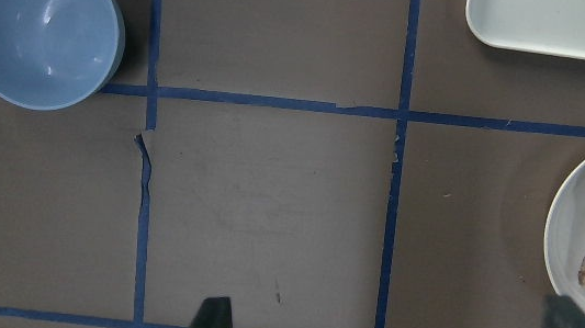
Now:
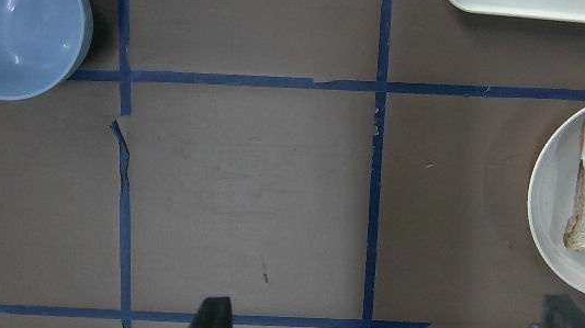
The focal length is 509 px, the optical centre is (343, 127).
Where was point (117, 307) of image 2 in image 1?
[130, 318]
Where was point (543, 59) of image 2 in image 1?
[565, 96]
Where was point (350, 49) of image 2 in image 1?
[374, 77]
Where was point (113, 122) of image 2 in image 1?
[138, 135]
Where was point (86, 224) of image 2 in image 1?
[104, 234]
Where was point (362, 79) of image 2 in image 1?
[384, 106]
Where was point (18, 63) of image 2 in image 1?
[50, 73]
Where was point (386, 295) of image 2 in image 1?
[397, 323]
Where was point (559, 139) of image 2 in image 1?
[578, 177]
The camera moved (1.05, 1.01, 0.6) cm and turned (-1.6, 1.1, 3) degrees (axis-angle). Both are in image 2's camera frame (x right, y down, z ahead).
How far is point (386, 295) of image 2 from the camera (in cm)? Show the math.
Match in image 1: (397, 323)
Lens distortion: small
With the camera's turn undone = (397, 323) rotated by (1.6, -1.1, -3) degrees = (396, 304)
Shift in x = 396 - 386 = 10 px
Pixels from centre = 396 - 343 = 53 px
Depth = (focal length * move right - pixels from centre * move ahead) / shift = (509 * 1.05 - 53 * 0.6) / 10 = (534.45 - 31.8) / 10 = 502.65 / 10 = 50.3 cm
